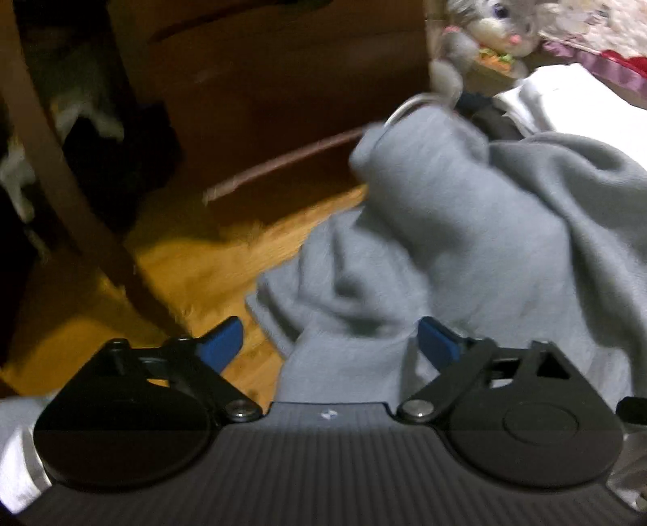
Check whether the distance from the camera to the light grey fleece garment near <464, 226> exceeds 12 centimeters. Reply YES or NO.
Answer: YES.
